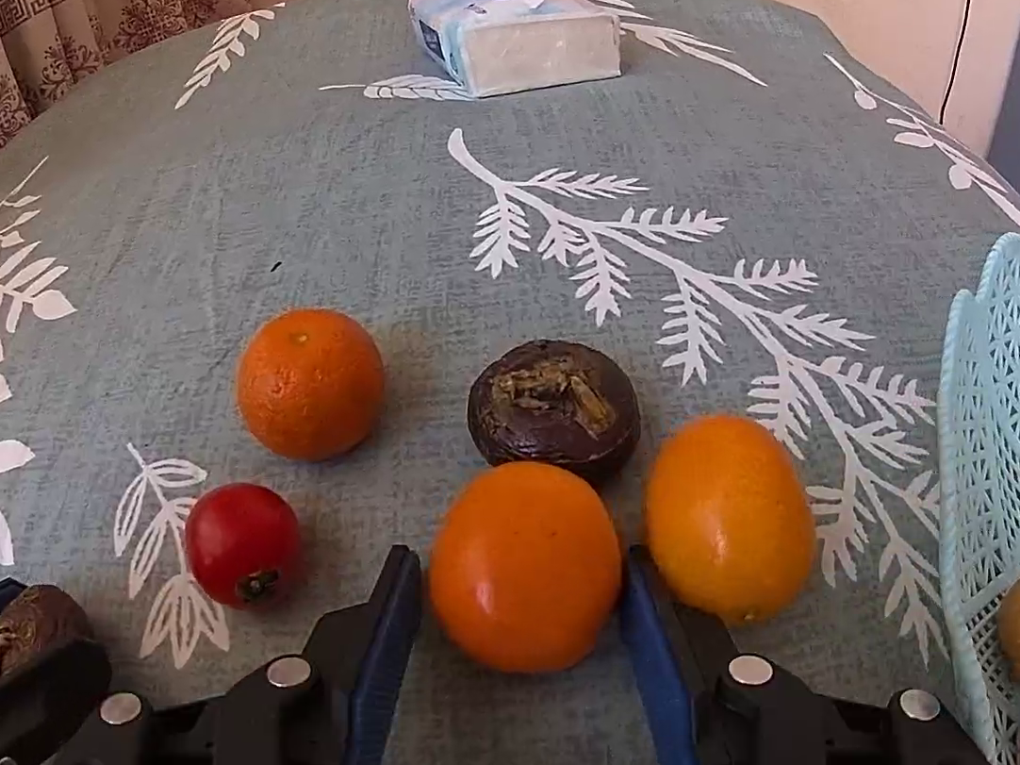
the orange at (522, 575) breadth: 1.4 inches.
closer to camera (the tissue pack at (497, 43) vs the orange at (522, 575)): The orange.
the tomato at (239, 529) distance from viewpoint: 4.4 inches.
